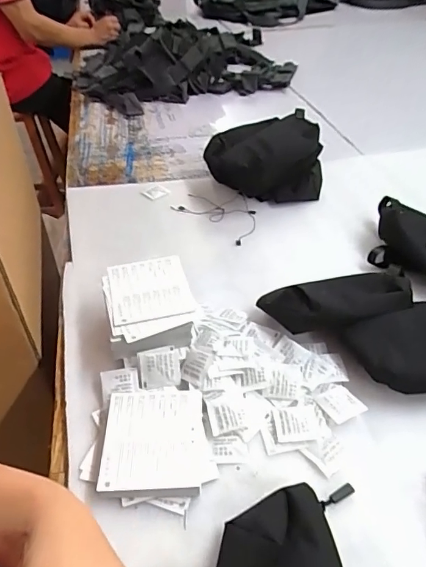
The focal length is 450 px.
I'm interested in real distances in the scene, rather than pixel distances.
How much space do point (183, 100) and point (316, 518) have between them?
3.821ft

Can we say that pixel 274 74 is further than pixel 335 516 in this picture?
Yes

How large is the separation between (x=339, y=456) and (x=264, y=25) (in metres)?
2.670

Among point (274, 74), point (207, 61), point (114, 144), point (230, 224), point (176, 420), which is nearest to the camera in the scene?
point (176, 420)

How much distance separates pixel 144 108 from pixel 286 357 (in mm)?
937

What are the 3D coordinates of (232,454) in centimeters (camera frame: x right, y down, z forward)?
(1.9, 16.5, 43.1)

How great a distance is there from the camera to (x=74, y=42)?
1855mm

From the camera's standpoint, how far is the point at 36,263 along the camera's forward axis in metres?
0.899

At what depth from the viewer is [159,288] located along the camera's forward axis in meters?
0.529

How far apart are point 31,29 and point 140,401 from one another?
1.495 meters

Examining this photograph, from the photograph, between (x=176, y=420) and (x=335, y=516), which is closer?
(x=335, y=516)

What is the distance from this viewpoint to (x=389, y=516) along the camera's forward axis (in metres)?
0.389

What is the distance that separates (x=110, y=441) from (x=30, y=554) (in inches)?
8.08

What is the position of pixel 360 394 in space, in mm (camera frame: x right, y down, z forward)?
(159, 120, 482)

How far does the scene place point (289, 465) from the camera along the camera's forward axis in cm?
42.4

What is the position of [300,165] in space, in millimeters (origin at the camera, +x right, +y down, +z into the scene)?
(157, -212, 801)

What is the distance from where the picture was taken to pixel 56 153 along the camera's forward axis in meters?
1.890

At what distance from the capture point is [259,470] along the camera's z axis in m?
0.421

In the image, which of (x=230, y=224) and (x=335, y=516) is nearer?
(x=335, y=516)

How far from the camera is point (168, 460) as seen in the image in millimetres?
411

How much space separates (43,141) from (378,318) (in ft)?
5.645

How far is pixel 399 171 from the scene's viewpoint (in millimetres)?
1006

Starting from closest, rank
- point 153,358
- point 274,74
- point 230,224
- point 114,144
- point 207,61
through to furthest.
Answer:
point 153,358, point 230,224, point 114,144, point 207,61, point 274,74
